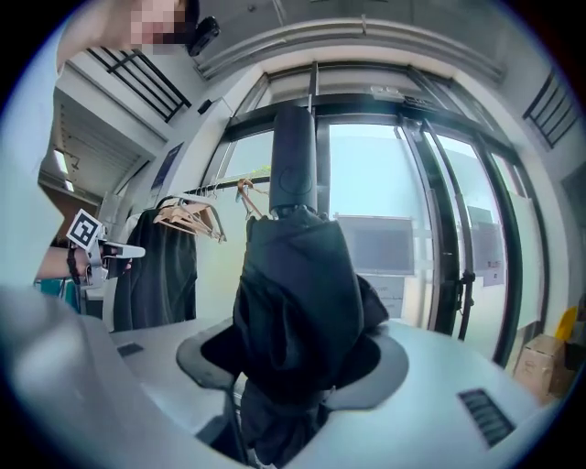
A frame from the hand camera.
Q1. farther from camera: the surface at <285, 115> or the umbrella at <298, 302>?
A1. That's the surface at <285, 115>.

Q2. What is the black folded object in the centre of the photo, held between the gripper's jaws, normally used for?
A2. It is an umbrella, normally used to keep a person dry in the rain.

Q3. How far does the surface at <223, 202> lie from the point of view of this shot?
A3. Estimated at 102.8cm.

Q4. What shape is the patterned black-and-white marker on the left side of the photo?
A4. The marker is square.

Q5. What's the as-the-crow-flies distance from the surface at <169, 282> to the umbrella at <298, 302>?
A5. Looks like 89.5cm.

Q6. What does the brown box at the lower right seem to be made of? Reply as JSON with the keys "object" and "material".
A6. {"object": "brown box", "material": "cardboard"}

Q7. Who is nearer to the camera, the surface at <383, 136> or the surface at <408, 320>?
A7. The surface at <408, 320>.

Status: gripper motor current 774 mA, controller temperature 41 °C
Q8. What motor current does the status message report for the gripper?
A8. The gripper motor current is reported as 774 mA.

